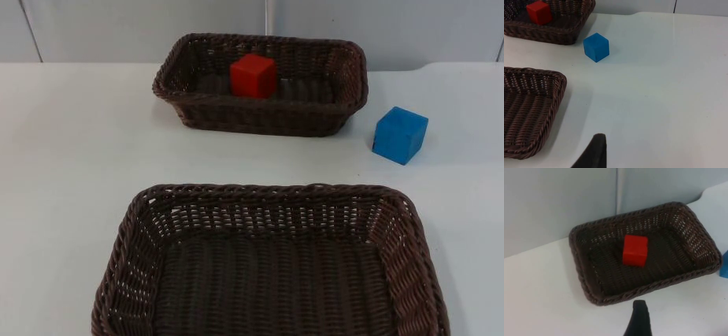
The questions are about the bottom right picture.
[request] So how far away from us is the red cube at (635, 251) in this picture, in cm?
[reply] 44.5 centimetres
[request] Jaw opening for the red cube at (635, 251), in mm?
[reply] 51 millimetres
